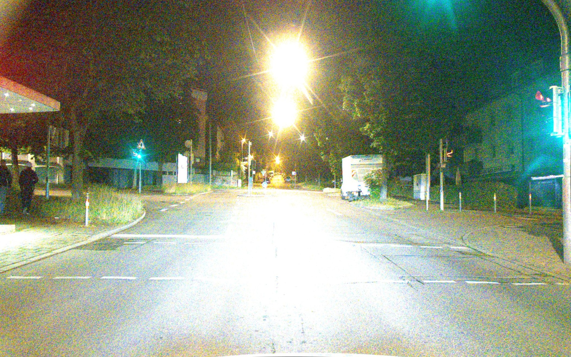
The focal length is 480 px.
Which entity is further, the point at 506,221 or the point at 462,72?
the point at 462,72

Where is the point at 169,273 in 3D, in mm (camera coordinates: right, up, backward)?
(-1946, -1505, -7720)

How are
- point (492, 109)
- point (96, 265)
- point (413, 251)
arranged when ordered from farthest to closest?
point (492, 109), point (413, 251), point (96, 265)

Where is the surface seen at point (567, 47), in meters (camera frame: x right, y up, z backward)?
(5.23, 2.29, -9.05)

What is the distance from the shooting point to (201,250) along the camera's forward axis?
10146mm

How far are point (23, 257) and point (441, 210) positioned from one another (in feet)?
59.9

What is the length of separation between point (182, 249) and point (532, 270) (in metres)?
6.90

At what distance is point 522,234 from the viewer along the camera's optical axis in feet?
42.8

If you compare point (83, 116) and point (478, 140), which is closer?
point (83, 116)

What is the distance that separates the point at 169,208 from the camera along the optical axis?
23.3 meters

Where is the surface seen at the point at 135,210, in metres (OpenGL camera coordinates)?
(-5.18, -1.12, -16.07)

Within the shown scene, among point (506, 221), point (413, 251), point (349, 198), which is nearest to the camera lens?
point (413, 251)

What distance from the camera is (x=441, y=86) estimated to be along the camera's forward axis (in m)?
27.1

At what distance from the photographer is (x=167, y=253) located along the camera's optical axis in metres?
9.92

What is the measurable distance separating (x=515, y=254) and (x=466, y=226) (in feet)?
18.3

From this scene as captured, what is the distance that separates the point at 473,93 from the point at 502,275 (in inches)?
896

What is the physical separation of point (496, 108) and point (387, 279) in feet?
125

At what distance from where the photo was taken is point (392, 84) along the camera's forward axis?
25.1 m

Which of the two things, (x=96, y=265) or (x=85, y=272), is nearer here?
(x=85, y=272)

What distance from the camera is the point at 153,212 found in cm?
2019

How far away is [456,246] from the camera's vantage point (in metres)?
11.4

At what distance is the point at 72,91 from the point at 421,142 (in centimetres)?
1780

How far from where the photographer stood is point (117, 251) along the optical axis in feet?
32.9
